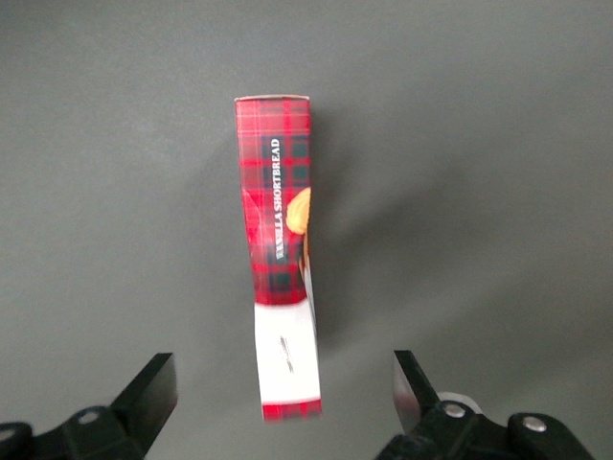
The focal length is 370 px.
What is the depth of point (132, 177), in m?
0.30
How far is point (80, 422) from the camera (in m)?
0.10
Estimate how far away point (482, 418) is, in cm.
10.7
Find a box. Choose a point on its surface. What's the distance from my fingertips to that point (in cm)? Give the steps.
Where the fingertips would meet: at (281, 354), depth ≈ 16.3 cm
Box: at (278, 260), depth ≈ 21.7 cm
Ahead = object depth − fingertip depth = 21.7 − 16.3 = 5.4 cm
Right of the fingertips ≈ -0.6 cm
Down from the fingertips ≈ -3.8 cm
Distance = √(ahead² + right² + down²) = √(5.4² + (-0.6)² + (-3.8)²) = 6.6 cm
